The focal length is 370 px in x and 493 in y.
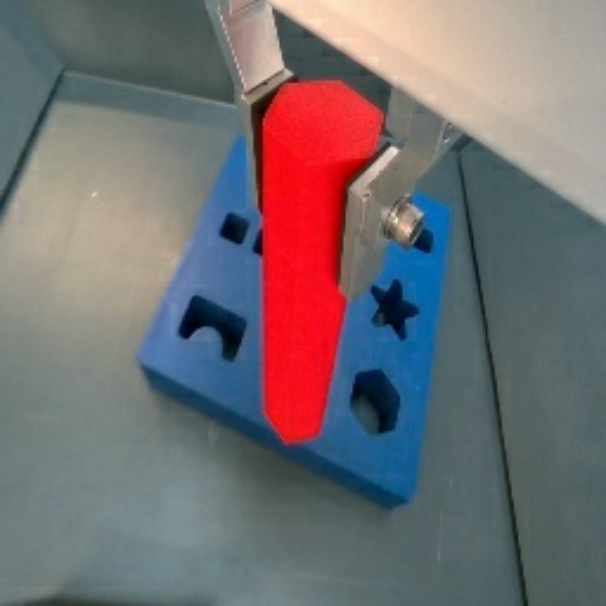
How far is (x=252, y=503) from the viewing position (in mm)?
307

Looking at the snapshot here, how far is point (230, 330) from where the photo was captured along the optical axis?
33.1cm

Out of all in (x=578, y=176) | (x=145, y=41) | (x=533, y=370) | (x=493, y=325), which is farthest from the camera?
(x=145, y=41)

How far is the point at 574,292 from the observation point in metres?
0.34

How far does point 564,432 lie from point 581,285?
105mm

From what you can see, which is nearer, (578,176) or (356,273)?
(578,176)

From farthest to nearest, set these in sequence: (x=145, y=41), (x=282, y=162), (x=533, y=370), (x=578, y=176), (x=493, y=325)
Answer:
(x=145, y=41), (x=493, y=325), (x=533, y=370), (x=282, y=162), (x=578, y=176)

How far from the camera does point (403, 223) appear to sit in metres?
0.10

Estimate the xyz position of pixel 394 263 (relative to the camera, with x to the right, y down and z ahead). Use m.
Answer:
(0.093, -0.028, 0.350)

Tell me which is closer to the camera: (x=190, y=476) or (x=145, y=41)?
(x=190, y=476)

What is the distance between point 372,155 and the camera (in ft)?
0.37

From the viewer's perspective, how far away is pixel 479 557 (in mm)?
314

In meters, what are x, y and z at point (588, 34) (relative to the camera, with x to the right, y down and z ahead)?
(0.049, -0.034, 0.062)

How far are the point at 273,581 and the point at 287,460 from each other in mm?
71

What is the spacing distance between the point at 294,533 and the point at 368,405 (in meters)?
0.11

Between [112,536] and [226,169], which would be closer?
[112,536]

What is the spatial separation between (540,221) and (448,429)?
0.19 m

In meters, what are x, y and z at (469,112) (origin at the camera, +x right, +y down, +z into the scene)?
(0.035, -0.029, 0.073)

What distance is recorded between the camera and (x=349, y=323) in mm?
321

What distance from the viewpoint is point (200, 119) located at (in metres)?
0.45

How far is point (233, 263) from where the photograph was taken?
1.075 feet

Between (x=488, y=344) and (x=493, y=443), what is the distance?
0.08 metres

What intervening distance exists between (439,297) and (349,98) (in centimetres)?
25.3
